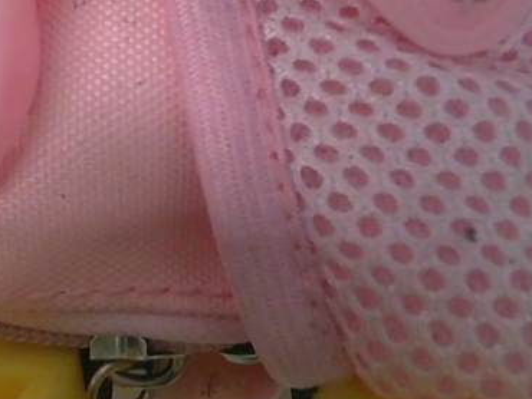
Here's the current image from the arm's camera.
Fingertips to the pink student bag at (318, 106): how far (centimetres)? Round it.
5
